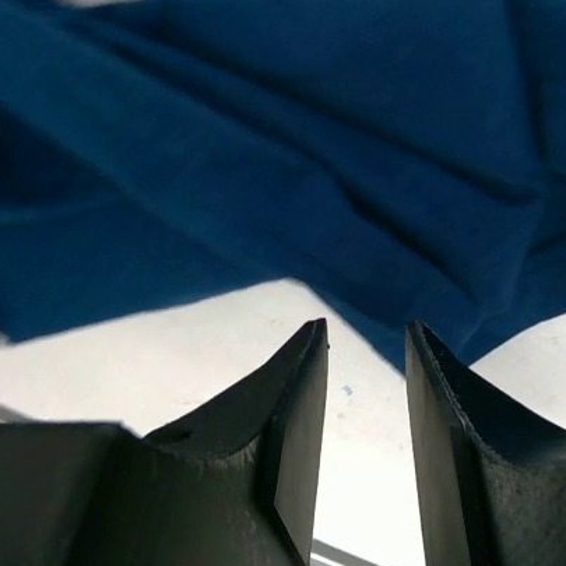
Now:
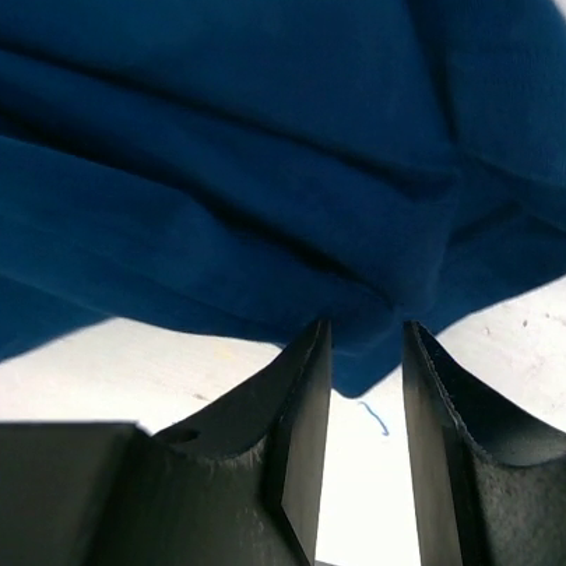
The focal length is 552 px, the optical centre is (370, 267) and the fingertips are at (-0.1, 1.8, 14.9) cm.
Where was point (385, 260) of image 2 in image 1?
[473, 259]
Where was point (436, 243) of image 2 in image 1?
[517, 251]
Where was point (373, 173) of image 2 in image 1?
[469, 182]
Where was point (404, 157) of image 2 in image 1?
[499, 170]
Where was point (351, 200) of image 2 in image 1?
[448, 203]
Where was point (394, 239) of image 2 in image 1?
[482, 241]
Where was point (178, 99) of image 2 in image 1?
[314, 107]
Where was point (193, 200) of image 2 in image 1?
[323, 173]
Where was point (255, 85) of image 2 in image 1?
[378, 100]
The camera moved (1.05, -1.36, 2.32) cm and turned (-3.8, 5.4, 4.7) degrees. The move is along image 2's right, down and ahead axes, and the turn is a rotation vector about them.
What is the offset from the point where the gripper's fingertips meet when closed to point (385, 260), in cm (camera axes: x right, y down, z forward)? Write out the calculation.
In image 1: (473, 259)
Lens distortion: small
With the camera's turn undone = (473, 259) rotated by (3.8, -5.4, -4.7) degrees = (418, 216)
Parallax in y = 216 − 260 = -44 px
Pixels from centre = 216 − 267 = -51 px
Depth = (focal length × move down − pixels from centre × move ahead) / parallax = (552 × (-1.36) − (-51) × 2.32) / (-44) = (-750.72 − (-118.32)) / (-44) = -632.4 / (-44) = 14.4 cm
Right of the camera = (x − centre x) × depth / focal length = (385 − 370) × 14.4 / 552 = 0.4 cm
Down from the camera = (y − centre y) × depth / focal length = (260 − 267) × 14.4 / 552 = -0.2 cm
Offset = (right, down, depth) − fingertips = (0.4, -0.2, 14.4) − (-0.1, 1.8, 14.9) = (0.5, -2.0, -0.5) cm
Would closing now pinch that exact spot? maybe
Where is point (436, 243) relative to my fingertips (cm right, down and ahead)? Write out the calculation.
In image 1: (517, 251)
Lens distortion: small
With the camera's turn undone = (517, 251) rotated by (3.8, -5.4, -4.7) degrees = (460, 205)
Parallax in y = 205 − 243 = -38 px
Pixels from centre = 205 − 267 = -62 px
Depth = (focal length × move down − pixels from centre × move ahead) / parallax = (552 × (-1.36) − (-62) × 2.32) / (-38) = (-750.72 − (-143.84)) / (-38) = -606.88 / (-38) = 16.0 cm
Right of the camera = (x − centre x) × depth / focal length = (436 − 370) × 16.0 / 552 = 1.9 cm
Down from the camera = (y − centre y) × depth / focal length = (243 − 267) × 16.0 / 552 = -0.7 cm
Offset = (right, down, depth) − fingertips = (1.9, -0.7, 16.0) − (-0.1, 1.8, 14.9) = (2.0, -2.5, 1.1) cm
Would closing now pinch that exact spot? no
